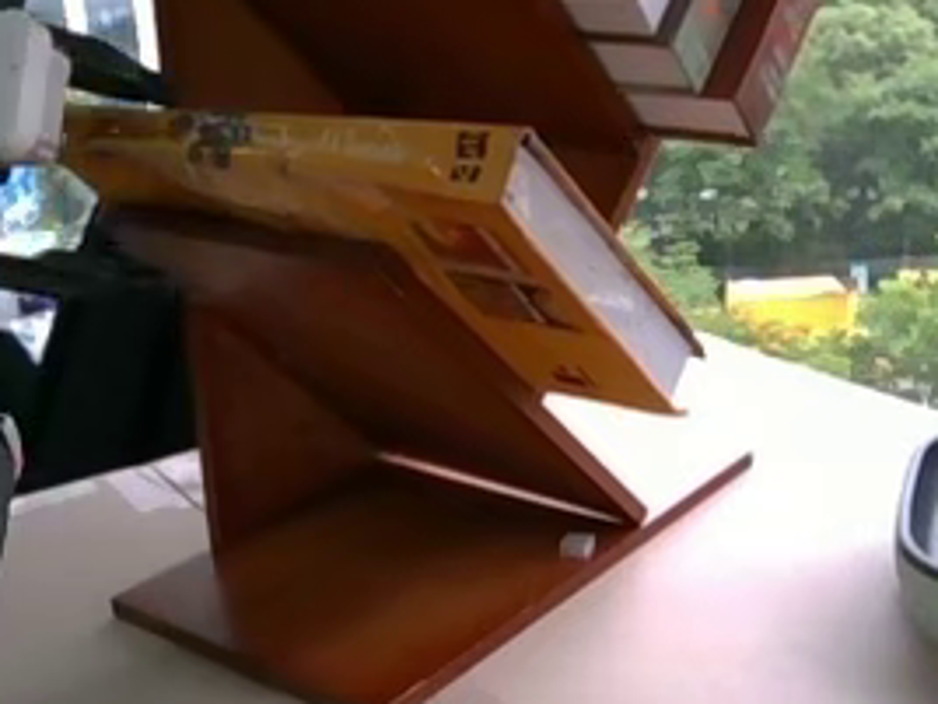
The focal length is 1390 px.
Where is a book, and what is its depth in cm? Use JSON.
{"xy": [362, 180], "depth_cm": 41.9}
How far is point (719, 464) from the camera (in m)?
0.67
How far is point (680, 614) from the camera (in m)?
0.55
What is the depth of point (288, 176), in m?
0.44
